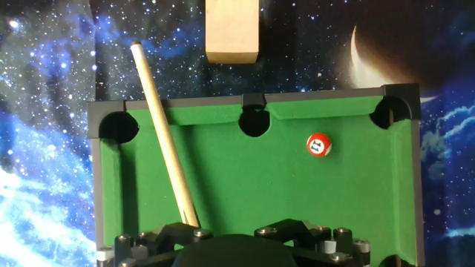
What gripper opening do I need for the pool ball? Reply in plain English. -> That'd be about 1.0 inches.
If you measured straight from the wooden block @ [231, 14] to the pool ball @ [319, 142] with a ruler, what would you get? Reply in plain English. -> 6.4 inches or so.
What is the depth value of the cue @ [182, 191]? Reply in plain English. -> 13.1 inches, roughly.
